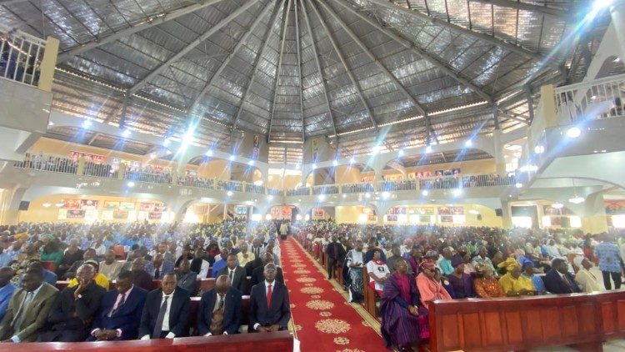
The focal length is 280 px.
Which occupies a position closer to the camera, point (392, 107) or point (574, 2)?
point (574, 2)

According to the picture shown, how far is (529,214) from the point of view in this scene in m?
19.4

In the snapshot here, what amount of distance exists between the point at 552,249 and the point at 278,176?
929 inches

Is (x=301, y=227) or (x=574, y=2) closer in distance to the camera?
(x=574, y=2)

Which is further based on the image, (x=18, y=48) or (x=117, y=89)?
(x=117, y=89)

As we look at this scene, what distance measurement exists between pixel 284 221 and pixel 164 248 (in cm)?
2132

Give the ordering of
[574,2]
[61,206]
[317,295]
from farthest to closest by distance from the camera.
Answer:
[61,206] > [574,2] > [317,295]

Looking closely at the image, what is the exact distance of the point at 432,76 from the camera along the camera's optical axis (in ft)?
54.0

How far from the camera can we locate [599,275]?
8.65m

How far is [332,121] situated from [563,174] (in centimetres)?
1643

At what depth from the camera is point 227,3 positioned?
1381cm

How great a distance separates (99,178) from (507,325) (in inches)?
623

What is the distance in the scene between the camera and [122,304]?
314 cm

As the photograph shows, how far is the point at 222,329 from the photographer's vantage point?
3.26 metres

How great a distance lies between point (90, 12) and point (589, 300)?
17.2 meters

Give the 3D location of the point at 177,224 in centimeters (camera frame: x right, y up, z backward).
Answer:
(-665, -241, -1373)

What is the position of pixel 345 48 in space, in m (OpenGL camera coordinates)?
(2.04, 7.89, -17.27)

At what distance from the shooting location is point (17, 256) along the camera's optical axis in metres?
5.49

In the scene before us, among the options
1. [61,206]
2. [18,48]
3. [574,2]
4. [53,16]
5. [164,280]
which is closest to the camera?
[164,280]

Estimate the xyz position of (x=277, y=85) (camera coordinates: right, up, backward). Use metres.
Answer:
(-2.57, 6.56, -20.17)

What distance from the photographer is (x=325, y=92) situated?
20.1 meters

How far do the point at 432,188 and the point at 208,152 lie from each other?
14857mm

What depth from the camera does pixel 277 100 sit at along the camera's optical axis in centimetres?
2189
